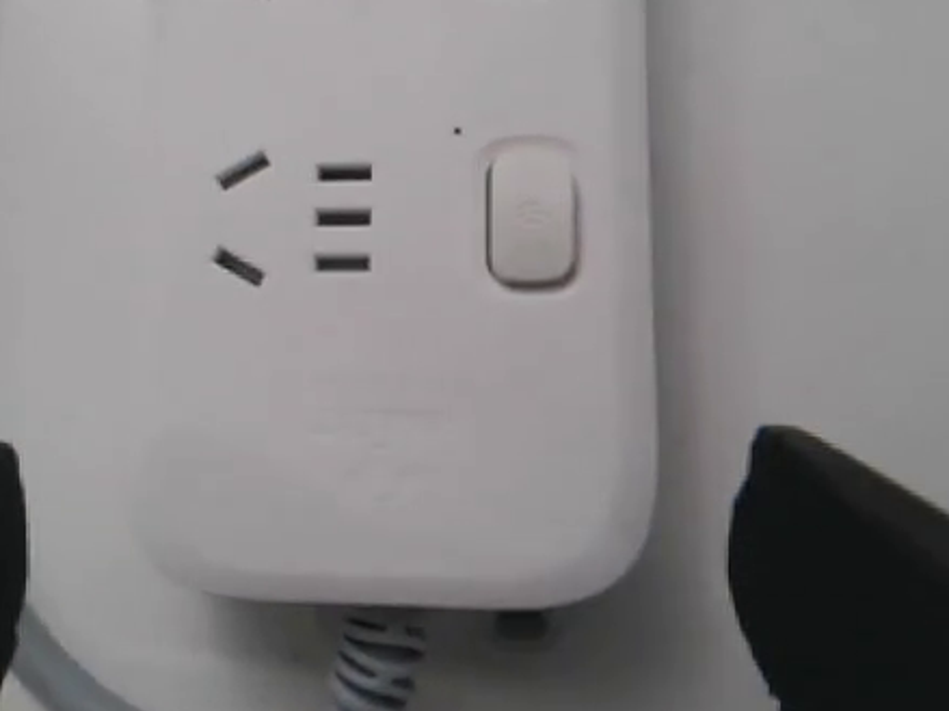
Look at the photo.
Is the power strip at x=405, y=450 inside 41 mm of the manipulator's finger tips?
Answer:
Yes.
